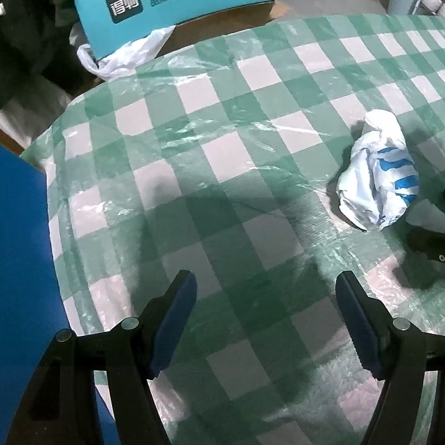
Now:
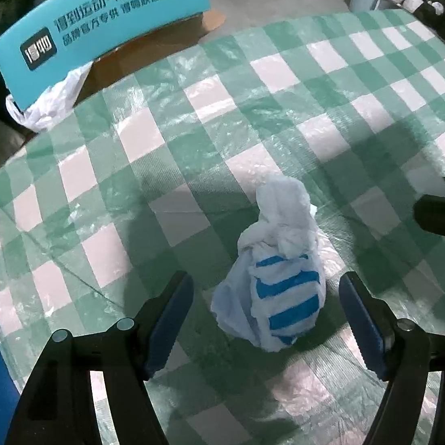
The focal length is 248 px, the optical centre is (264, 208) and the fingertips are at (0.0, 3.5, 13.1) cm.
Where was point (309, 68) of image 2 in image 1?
[380, 51]
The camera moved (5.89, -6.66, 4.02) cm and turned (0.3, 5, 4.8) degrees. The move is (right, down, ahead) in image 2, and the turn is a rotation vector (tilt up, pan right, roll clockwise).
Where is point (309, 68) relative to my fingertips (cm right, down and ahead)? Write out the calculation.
Same point in image 1: (380, 51)
Lens distortion: too large to triangulate
Estimated depth ≈ 19.1 cm
Right of the camera ≈ 3.9 cm
Down from the camera ≈ -12.3 cm
From the fingertips = (right, down, depth) - fingertips = (3.9, -12.3, 19.1) - (0.0, 3.5, 13.1) = (3.9, -15.8, 6.0) cm
If I closed now, would that point be between the fingertips? no
